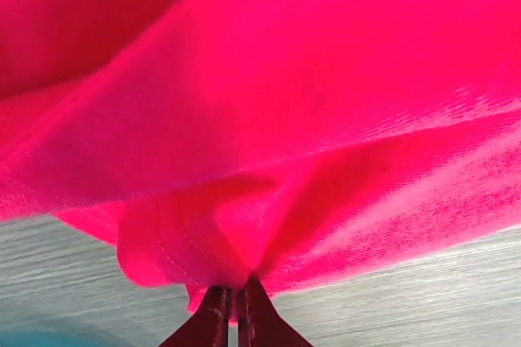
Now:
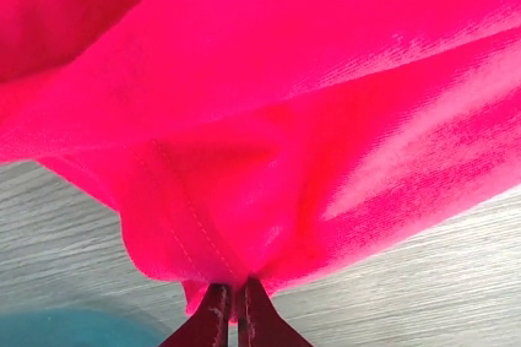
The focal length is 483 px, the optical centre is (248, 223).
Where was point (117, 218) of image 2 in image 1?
[69, 251]
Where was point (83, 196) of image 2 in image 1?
[33, 231]
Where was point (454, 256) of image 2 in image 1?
[420, 284]
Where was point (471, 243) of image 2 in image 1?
[438, 273]
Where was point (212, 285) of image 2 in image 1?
on the gripper
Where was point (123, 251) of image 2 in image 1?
[77, 280]
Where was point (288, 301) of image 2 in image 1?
hidden
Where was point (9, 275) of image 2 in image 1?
out of view
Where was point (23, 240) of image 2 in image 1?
out of view
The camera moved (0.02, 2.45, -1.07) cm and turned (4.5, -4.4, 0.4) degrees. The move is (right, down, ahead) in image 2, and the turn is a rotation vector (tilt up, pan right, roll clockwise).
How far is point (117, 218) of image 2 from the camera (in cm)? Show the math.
In image 1: (69, 251)
Lens distortion: small
With the camera's turn undone = (69, 251) rotated by (-4.5, 4.4, -0.4) degrees = (109, 289)
Parallax in y = 289 - 218 = 71 px
Pixels from centre = 289 - 223 = 66 px
Depth = (focal length × move down - pixels from centre × move ahead) / parallax = (483 × 2.45 - 66 × (-1.07)) / 71 = (1183.35 - (-70.62)) / 71 = 1253.97 / 71 = 17.7 cm
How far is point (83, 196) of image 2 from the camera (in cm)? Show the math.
In image 1: (33, 231)
Lens distortion: small
With the camera's turn undone = (33, 231) rotated by (-4.5, 4.4, -0.4) degrees = (75, 270)
Parallax in y = 270 - 196 = 74 px
Pixels from centre = 270 - 223 = 47 px
Depth = (focal length × move down - pixels from centre × move ahead) / parallax = (483 × 2.45 - 47 × (-1.07)) / 74 = (1183.35 - (-50.29)) / 74 = 1233.64 / 74 = 16.7 cm
